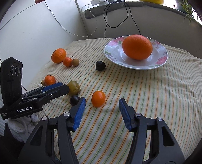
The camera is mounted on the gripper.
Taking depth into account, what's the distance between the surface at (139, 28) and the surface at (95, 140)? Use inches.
approximately 21.4 in

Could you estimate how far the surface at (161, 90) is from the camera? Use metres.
approximately 0.120 m

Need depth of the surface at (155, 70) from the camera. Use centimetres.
approximately 15.3 cm

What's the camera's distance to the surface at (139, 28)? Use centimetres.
approximately 35.9 cm

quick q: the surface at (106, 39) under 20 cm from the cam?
no

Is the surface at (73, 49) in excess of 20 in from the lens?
no

